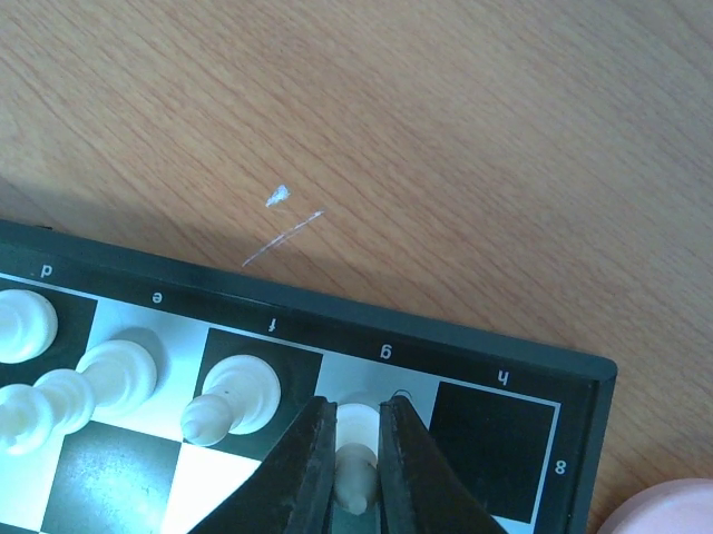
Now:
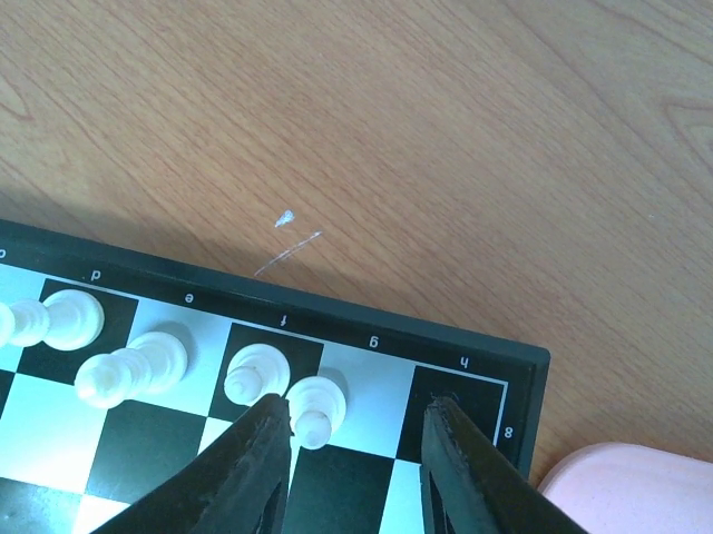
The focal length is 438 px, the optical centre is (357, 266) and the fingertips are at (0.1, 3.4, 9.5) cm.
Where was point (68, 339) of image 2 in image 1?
[9, 352]
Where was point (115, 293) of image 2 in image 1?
[70, 292]
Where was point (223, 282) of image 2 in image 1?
[198, 277]
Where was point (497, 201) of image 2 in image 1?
[547, 168]
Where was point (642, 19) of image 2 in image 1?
out of view
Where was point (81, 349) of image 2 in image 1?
[30, 361]
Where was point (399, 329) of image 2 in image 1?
[419, 336]
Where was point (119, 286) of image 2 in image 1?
[75, 284]
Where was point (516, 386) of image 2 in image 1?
[571, 408]
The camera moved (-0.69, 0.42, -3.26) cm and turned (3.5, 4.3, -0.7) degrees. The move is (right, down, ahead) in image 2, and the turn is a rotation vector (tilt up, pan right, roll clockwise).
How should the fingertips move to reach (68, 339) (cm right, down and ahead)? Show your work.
In image 1: (9, 352)
Lens distortion: small
Without the rotation = (9, 352) rotated by (-3.5, -4.3, 0.7) degrees = (-55, 382)
Parallax in x = -55 − 68 = -123 px
Pixels from centre = -55 − 357 = -412 px
Depth = (focal length × move right − pixels from centre × move ahead) / parallax = (438 × (-0.69) − (-412) × (-3.26)) / (-123) = (-302.22 − 1343.12) / (-123) = -1645.34 / (-123) = 13.4 cm
Right of the camera ≈ -9.0 cm
Down from the camera ≈ 2.3 cm
From the fingertips = (right, down, depth) − fingertips = (-9.0, 2.3, 13.4) − (0.1, 3.4, 9.5) = (-9.1, -1.1, 3.9) cm
Between the fingers? no
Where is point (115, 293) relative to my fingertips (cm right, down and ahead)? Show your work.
In image 1: (70, 292)
Lens distortion: small
Without the rotation = (70, 292) rotated by (-3.5, -4.3, 0.7) degrees = (18, 317)
Parallax in x = 18 − 115 = -97 px
Pixels from centre = 18 − 357 = -339 px
Depth = (focal length × move right − pixels from centre × move ahead) / parallax = (438 × (-0.69) − (-339) × (-3.26)) / (-97) = (-302.22 − 1105.14) / (-97) = -1407.36 / (-97) = 14.5 cm
Right of the camera = (x − centre x) × depth / focal length = (115 − 357) × 14.5 / 438 = -8.0 cm
Down from the camera = (y − centre y) × depth / focal length = (293 − 266) × 14.5 / 438 = 0.9 cm
From the fingertips = (right, down, depth) − fingertips = (-8.0, 0.9, 14.5) − (0.1, 3.4, 9.5) = (-8.1, -2.5, 5.0) cm
Between the fingers? no
